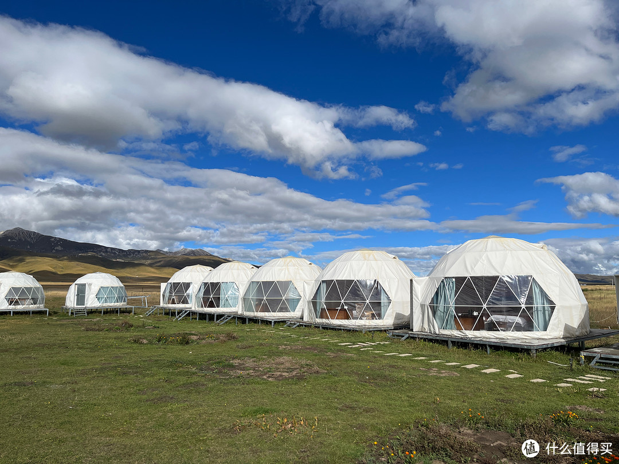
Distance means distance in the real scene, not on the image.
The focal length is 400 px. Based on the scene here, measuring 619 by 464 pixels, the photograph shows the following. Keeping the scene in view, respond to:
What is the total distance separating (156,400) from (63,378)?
374 centimetres

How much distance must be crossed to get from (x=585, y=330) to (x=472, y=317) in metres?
4.39

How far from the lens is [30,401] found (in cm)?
827

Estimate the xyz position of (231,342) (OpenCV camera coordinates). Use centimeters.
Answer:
(-337, 482, 1723)

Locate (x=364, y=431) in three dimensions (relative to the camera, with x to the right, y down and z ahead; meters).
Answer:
(0.91, 3.27, 6.50)

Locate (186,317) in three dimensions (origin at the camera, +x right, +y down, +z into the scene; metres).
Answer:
(-10.63, 7.36, 34.28)

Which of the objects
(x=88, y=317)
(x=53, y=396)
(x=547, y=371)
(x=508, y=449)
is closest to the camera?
(x=508, y=449)

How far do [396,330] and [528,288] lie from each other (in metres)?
5.78

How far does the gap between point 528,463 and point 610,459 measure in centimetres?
99

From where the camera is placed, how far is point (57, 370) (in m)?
11.5

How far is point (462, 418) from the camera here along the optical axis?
6.88m

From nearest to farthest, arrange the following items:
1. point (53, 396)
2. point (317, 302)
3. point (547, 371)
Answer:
point (53, 396) → point (547, 371) → point (317, 302)

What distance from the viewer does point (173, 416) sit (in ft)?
24.1

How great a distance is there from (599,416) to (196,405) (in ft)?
24.7

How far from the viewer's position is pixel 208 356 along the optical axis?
1384cm

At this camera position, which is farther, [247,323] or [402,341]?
[247,323]

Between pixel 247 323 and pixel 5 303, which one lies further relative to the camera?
pixel 5 303

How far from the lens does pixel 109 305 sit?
37.8 meters

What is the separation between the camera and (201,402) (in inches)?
320

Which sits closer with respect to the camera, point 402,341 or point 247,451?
point 247,451

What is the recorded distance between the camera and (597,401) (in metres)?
8.20

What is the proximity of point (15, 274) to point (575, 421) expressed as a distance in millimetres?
43623

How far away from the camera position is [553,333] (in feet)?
48.1
